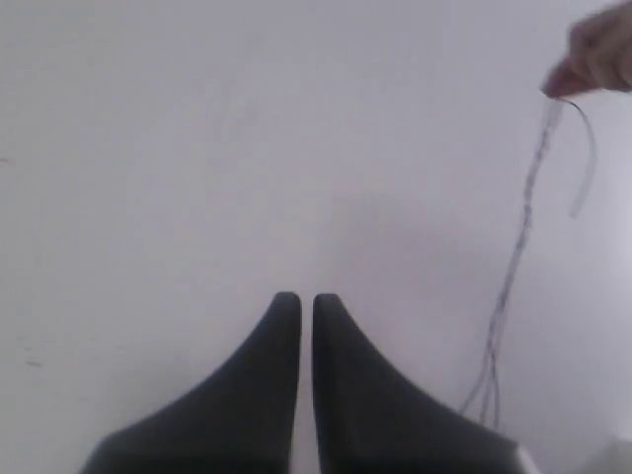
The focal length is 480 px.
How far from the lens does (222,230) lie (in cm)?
32.5

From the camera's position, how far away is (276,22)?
36.4 centimetres

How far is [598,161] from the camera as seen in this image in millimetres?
448

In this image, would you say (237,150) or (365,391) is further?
(237,150)

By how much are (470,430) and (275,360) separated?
0.113ft

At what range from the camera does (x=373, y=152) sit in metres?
0.373

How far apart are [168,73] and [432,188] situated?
0.213m

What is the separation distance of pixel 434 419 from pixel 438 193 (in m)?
0.337

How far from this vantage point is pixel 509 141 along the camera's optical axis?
41.9 centimetres

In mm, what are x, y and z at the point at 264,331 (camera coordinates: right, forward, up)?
(-10, 95, -23)

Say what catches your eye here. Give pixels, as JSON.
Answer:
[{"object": "thin cord", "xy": [517, 247]}]

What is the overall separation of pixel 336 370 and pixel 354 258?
0.275 metres

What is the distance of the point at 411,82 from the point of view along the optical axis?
1.294 feet

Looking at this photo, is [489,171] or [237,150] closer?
[237,150]

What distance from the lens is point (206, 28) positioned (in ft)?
1.134

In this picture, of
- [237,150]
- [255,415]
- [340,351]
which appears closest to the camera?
[255,415]

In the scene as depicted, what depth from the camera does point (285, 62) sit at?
1.183 ft

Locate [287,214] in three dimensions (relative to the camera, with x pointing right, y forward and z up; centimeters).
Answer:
(-1.8, 34.2, 0.0)
